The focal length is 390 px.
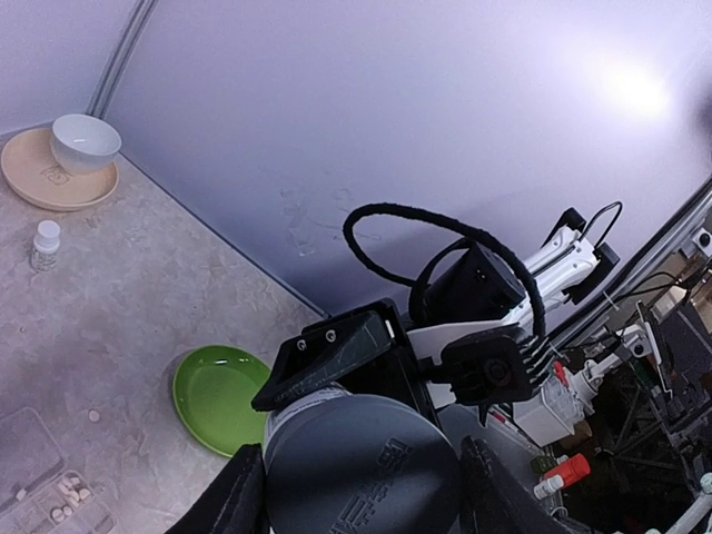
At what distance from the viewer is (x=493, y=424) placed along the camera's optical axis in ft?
2.50

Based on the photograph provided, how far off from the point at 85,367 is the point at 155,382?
0.08 metres

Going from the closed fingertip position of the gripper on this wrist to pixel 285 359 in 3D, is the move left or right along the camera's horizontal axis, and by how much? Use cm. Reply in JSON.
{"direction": "left", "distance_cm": 4.0}

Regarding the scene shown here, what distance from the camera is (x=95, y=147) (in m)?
0.50

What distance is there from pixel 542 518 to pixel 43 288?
0.50m

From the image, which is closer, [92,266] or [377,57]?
[92,266]

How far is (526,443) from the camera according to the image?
2.616 feet

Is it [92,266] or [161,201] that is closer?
[92,266]

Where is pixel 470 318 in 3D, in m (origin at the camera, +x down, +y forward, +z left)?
(0.036, 0.269, -0.080)

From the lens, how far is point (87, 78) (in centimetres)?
57.2

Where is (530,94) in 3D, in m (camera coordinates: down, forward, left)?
(-0.272, 0.535, -0.271)

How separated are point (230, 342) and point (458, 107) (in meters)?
0.49

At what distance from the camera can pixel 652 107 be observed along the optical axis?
49.0 centimetres

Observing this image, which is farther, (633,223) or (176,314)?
(633,223)

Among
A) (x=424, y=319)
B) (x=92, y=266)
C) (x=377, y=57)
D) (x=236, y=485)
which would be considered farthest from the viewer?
(x=377, y=57)

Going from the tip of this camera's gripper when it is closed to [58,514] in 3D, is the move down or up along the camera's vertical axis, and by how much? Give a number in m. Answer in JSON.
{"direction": "down", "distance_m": 0.159}

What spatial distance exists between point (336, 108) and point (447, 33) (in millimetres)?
217

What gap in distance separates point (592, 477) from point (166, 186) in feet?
11.51

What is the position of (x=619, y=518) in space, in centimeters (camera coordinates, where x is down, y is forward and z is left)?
(193.0, 210.6, -200.9)

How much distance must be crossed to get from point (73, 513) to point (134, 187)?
510 millimetres

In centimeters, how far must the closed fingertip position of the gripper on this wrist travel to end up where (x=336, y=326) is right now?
11.4

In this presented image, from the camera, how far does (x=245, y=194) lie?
69.9 cm

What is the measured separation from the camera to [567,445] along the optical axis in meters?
2.72

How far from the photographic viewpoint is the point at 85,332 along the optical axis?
1.191 ft

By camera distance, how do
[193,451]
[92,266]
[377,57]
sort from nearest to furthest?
1. [193,451]
2. [92,266]
3. [377,57]

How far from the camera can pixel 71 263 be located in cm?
40.5

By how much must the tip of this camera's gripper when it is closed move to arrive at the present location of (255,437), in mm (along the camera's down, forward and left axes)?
(145, 320, 119)
